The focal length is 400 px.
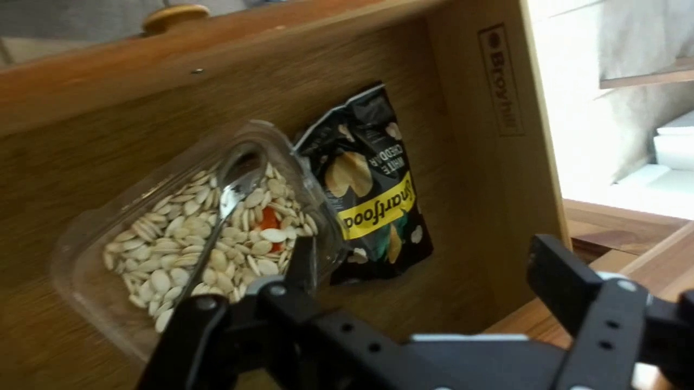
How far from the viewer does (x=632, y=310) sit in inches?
3.87

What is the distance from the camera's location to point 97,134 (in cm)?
30.5

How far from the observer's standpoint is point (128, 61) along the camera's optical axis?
0.207 metres

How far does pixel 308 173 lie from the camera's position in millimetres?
332

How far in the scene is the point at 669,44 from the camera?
1618 millimetres

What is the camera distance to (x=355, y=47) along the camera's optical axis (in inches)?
15.06

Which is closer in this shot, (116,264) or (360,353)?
(360,353)

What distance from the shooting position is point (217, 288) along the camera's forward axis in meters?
0.319

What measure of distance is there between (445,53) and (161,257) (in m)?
0.322

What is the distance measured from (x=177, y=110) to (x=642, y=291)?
324 mm

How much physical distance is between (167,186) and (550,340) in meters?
0.278

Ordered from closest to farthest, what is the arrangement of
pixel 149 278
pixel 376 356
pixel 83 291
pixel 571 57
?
pixel 376 356, pixel 83 291, pixel 149 278, pixel 571 57

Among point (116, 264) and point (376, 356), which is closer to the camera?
point (376, 356)

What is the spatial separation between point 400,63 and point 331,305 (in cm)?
25.6

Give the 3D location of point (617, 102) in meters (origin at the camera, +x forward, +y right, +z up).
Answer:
(1.552, 1.046, 0.372)

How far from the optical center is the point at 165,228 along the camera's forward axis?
1.002 feet

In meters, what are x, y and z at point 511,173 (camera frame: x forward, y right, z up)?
(0.380, 0.154, 0.023)

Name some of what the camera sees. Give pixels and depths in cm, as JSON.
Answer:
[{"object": "drawer", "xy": [499, 179], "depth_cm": 39.7}, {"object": "tub", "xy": [89, 265], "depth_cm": 28.4}, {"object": "chip pack", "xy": [371, 186], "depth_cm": 35.6}]
